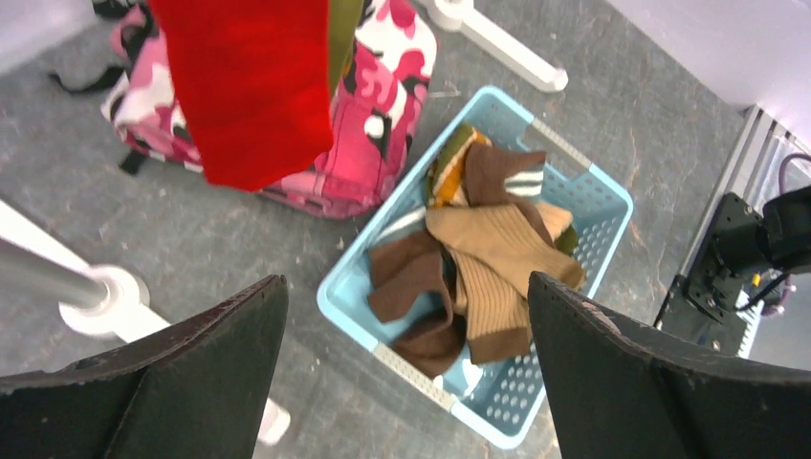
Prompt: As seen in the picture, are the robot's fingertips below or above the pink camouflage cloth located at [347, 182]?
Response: In the picture, the robot's fingertips are below the pink camouflage cloth located at [347, 182].

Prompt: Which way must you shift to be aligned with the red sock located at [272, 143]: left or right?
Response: Left, judging by the image.

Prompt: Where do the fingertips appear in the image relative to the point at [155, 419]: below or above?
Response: The fingertips appear above the point at [155, 419] in the image.

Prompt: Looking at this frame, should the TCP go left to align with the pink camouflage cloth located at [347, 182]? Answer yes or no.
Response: Yes.

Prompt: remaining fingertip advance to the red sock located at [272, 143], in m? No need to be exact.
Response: The red sock located at [272, 143] is 0.10 meters ahead.

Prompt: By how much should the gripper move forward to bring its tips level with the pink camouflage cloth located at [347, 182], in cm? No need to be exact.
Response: It's 21 centimeters.

